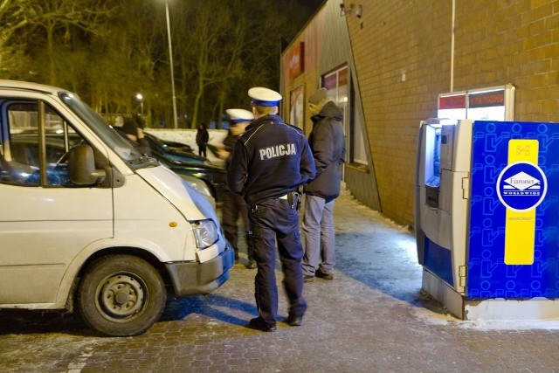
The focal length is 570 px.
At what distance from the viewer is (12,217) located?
4332mm

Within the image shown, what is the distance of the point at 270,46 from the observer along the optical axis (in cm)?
3588

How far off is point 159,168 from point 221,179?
5.53 metres

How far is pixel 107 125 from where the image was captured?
202 inches

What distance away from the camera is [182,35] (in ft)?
116

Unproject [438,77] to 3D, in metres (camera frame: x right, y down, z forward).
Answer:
(2.17, -1.49, 7.86)

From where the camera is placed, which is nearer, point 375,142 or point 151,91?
point 375,142

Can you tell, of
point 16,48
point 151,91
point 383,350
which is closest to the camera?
point 383,350

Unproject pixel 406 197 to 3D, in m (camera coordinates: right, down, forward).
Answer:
(1.97, 0.18, 8.88)

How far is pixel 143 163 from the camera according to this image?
4.80 meters

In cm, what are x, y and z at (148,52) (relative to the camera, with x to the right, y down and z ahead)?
(-779, -797, 3422)

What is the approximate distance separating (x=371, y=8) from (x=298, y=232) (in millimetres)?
7359

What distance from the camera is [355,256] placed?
728 centimetres

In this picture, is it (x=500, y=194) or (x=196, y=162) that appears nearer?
(x=500, y=194)

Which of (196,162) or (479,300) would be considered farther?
(196,162)

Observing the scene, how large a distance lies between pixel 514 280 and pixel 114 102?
32231 mm

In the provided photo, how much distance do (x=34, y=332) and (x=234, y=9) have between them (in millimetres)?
32664

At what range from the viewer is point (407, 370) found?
398 cm

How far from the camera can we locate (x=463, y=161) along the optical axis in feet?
15.1

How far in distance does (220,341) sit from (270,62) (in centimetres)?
3307

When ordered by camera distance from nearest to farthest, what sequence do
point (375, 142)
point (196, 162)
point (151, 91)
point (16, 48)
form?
point (375, 142) < point (196, 162) < point (16, 48) < point (151, 91)

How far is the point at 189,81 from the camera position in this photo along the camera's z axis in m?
37.1

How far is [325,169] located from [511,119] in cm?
202
